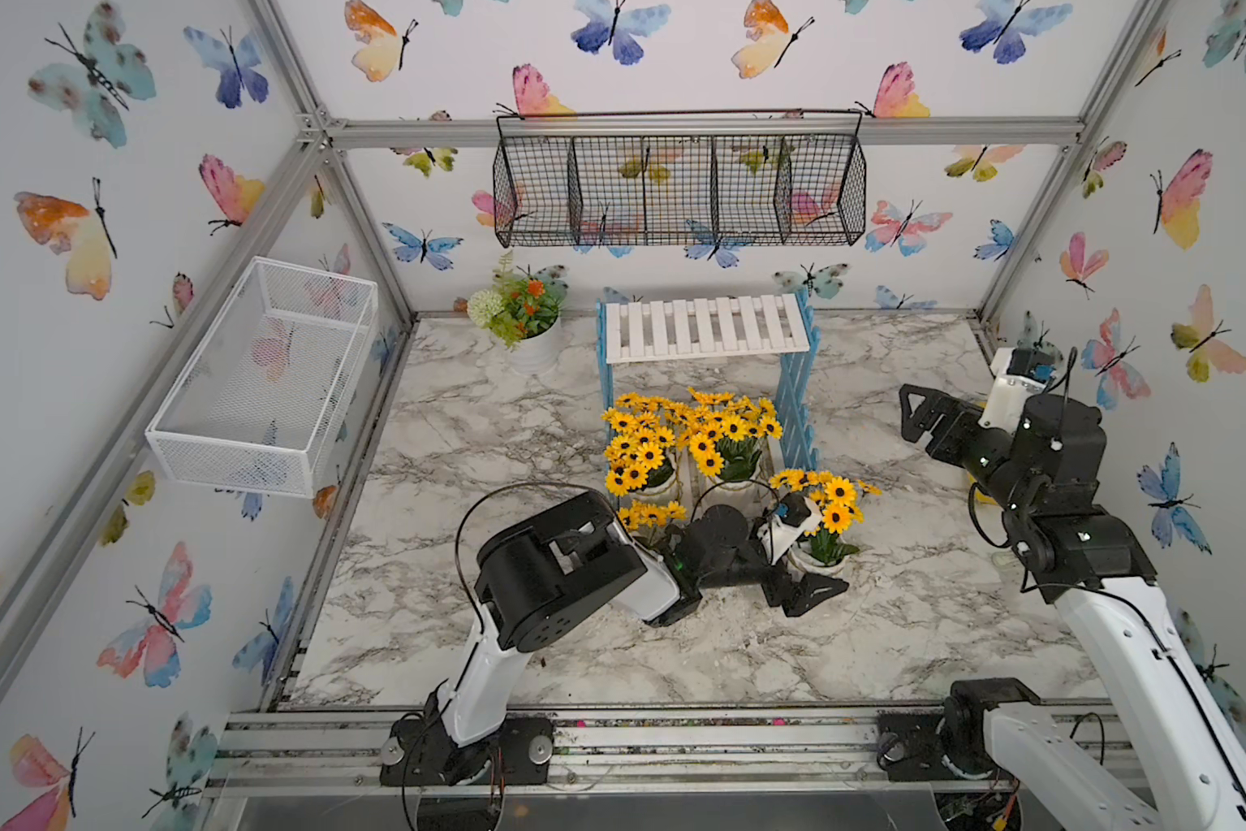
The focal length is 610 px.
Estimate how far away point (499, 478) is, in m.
1.001
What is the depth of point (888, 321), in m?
1.226
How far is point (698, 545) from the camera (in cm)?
70.4
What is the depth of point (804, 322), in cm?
83.9
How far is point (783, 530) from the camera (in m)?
0.756
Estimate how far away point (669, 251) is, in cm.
117.0
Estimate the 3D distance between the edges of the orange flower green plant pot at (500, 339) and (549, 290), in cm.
11.4
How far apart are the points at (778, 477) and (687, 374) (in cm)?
38.2
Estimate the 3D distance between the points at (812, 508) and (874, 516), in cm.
26.0
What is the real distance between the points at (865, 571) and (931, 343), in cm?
50.8
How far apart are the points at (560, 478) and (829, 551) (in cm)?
43.7
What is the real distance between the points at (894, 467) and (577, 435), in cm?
53.6
